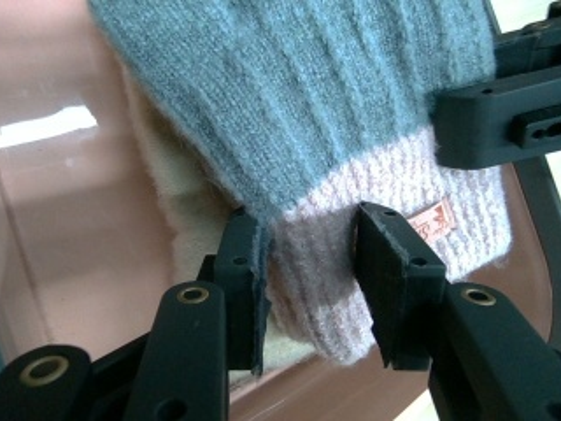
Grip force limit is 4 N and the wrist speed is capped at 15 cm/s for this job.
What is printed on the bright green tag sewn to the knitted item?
The small tag is pinkish-orange rather than green, and its markings aren't clear enough to read.
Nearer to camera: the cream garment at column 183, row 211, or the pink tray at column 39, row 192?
The pink tray
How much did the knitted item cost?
I can't tell its price from the photo.
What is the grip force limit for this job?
4 N
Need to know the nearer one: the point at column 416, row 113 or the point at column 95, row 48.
The point at column 416, row 113
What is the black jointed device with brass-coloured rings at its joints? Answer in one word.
Gripper
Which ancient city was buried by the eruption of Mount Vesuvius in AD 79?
Pompeii
